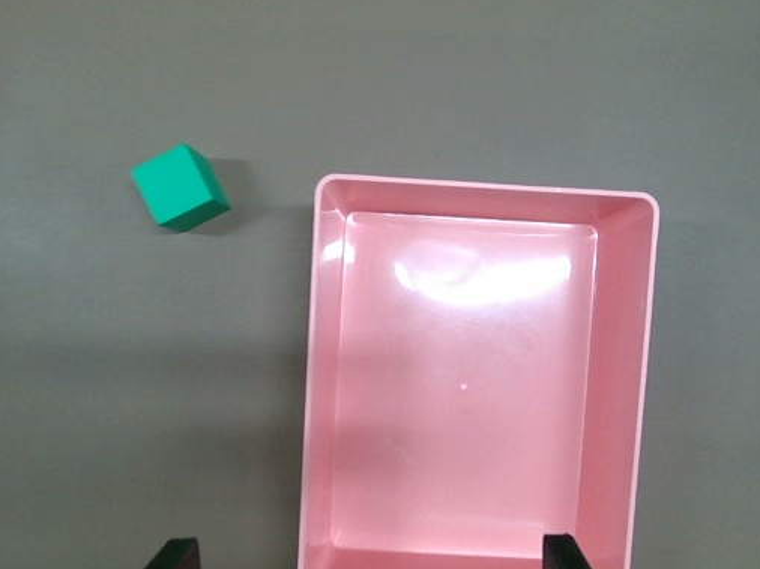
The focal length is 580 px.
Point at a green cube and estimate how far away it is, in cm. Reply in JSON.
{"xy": [177, 186], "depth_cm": 44.9}
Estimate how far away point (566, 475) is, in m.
0.514
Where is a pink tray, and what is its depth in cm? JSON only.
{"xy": [482, 311], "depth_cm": 50.6}
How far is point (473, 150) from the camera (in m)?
0.497
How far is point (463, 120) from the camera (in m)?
0.496
